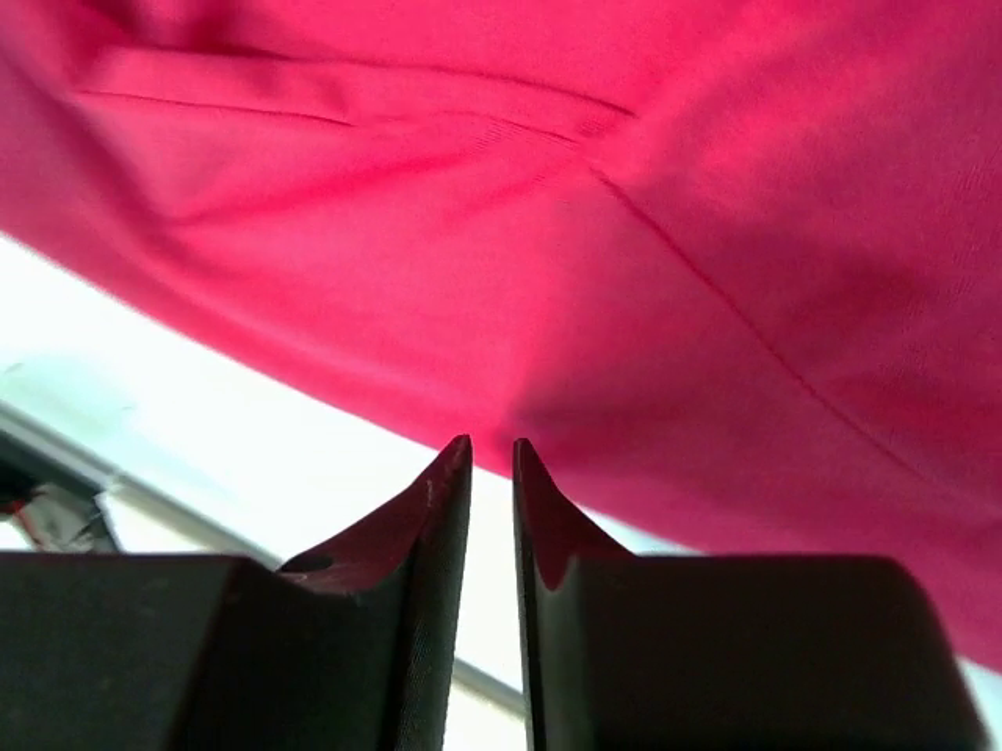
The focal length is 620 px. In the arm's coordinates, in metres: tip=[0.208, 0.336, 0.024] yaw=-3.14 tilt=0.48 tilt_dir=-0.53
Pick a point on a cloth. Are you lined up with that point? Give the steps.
Cloth: pixel (677, 241)
Where the gripper would land: (511, 420)
Error right in the picture ≈ 0.034 m
Error up in the picture ≈ 0.056 m
Picture right, in the arm's axes = (cos(yaw), sin(yaw)) = (cos(-3.14), sin(-3.14)) = (-1.000, -0.002)
Picture up, in the arm's axes = (-sin(yaw), cos(yaw)) = (0.002, -1.000)
Move = error right × picture right + error up × picture up = 0.034 × (-1.000, -0.002) + 0.056 × (0.002, -1.000) = (-0.034, -0.056) m
Target = tip + move = (0.208, 0.336) + (-0.034, -0.056) = (0.174, 0.280) m
Distance to move = √((-0.034)² + (-0.056)²) = 0.066 m
Lined up (within 0.02 m)? 0.066 ≥ 0.02, so no
